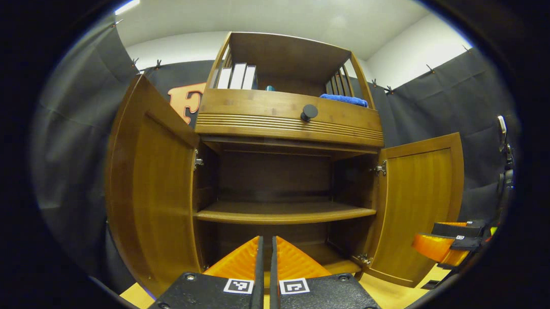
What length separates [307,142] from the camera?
42.2cm

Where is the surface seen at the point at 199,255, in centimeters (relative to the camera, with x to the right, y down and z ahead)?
(-20.9, 31.8, 33.2)

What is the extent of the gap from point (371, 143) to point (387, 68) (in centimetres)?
182.7

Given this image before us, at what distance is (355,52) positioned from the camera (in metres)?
1.62

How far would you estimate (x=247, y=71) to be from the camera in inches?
19.92

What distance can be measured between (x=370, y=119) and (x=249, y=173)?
55.1 centimetres

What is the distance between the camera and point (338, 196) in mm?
698

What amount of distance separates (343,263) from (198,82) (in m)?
1.28

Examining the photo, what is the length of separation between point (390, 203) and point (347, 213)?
14.5 cm

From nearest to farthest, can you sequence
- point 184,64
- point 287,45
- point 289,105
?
point 289,105
point 287,45
point 184,64

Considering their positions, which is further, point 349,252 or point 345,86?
point 345,86

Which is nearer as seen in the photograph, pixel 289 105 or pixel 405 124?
pixel 289 105

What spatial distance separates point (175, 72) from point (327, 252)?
4.880 feet

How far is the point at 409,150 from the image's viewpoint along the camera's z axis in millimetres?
335

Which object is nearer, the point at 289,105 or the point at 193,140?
the point at 193,140

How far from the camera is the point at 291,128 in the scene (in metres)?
0.41

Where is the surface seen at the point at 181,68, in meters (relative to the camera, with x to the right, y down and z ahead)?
(-0.632, -0.674, 0.829)

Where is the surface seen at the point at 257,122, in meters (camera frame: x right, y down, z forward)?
(-0.045, -0.094, 0.402)

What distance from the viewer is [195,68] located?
33.04 inches

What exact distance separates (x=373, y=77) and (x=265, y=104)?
205.8 centimetres

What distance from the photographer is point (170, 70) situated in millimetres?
815

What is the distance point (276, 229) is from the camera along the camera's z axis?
700 millimetres

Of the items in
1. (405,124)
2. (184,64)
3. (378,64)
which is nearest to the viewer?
(184,64)
